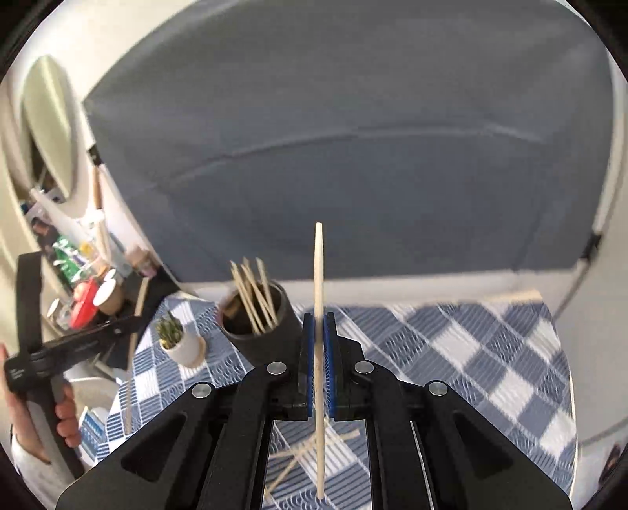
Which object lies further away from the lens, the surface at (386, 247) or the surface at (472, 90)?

the surface at (386, 247)

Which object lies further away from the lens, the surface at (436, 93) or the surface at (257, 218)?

the surface at (257, 218)

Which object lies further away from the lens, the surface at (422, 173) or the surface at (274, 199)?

the surface at (274, 199)

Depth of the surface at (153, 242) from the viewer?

22.3 inches

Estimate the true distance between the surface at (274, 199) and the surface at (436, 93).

12.5 inches

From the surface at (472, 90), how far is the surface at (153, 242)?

30.7 inches

